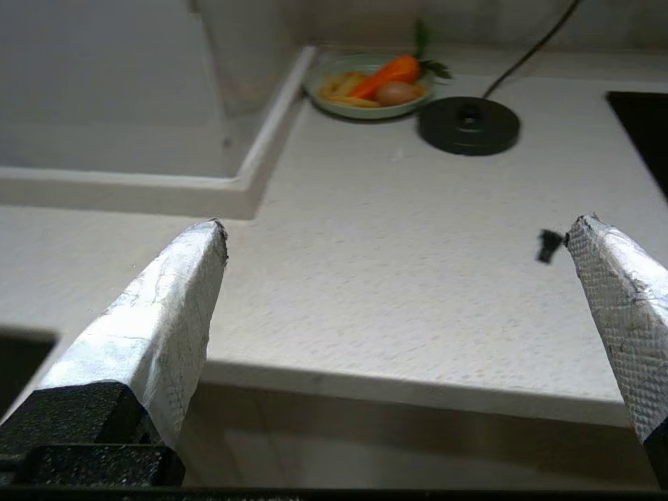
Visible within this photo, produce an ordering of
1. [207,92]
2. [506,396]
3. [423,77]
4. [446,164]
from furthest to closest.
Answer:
[423,77] → [446,164] → [207,92] → [506,396]

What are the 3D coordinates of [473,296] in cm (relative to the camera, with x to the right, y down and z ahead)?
(12.7, 4.1, 40.5)

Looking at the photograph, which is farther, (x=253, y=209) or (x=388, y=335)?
(x=253, y=209)

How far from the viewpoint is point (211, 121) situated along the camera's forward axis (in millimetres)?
438

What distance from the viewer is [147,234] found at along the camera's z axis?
0.49m

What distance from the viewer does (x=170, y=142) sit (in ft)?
1.52

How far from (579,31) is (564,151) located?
0.27m

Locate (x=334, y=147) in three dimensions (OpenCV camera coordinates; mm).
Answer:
(2, -134, 592)

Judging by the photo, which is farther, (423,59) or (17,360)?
(423,59)

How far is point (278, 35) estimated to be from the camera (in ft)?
1.94

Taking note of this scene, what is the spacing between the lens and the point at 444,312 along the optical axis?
15.52 inches

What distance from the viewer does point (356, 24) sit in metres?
0.73

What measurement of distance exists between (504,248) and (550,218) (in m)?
0.07

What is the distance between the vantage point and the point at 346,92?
667mm

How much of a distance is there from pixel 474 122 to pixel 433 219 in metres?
0.19

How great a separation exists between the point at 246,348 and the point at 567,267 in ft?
1.00

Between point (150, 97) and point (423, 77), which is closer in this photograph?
point (150, 97)

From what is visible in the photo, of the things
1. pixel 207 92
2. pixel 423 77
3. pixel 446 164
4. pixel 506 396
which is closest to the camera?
pixel 506 396

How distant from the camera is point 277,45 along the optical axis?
1.947 feet

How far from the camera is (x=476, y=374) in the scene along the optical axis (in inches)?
13.73

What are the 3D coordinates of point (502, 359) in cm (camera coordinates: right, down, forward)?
(13.6, 8.8, 35.7)

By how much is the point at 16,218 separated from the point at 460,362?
51.1 centimetres

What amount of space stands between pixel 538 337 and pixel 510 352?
30 millimetres
